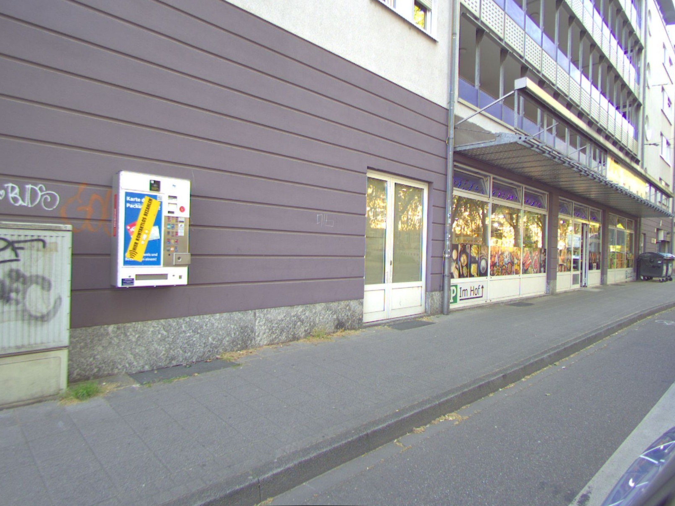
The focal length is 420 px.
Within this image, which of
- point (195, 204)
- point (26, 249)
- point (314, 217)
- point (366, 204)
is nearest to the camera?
point (26, 249)

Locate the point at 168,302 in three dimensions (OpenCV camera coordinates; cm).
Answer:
(-177, 50, 429)

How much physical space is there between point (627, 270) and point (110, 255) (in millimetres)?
23043

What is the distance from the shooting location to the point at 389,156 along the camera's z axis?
6.92 m

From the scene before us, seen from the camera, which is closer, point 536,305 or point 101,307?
point 101,307

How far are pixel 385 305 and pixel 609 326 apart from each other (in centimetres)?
435

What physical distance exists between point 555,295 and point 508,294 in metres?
2.33

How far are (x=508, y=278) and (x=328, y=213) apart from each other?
6.67 meters

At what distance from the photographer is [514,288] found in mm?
11072

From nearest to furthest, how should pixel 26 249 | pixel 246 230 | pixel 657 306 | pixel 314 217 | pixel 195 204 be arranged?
pixel 26 249 → pixel 195 204 → pixel 246 230 → pixel 314 217 → pixel 657 306

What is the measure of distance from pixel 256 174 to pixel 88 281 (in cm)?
218

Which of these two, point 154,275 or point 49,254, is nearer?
point 49,254

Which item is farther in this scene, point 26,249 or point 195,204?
point 195,204

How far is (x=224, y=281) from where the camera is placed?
4.77m

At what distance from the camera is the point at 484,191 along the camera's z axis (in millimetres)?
9798

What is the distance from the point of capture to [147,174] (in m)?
3.87

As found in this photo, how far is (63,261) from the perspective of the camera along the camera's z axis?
3.32 meters

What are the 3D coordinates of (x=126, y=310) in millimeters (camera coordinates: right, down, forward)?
(-2052, 543, 3979)

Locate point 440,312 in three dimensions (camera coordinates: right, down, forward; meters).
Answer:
(1.97, 1.09, 8.16)

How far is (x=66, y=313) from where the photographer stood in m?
3.34

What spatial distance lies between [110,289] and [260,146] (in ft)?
7.69

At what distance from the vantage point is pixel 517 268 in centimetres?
1113

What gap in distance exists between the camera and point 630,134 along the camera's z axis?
66.5 ft
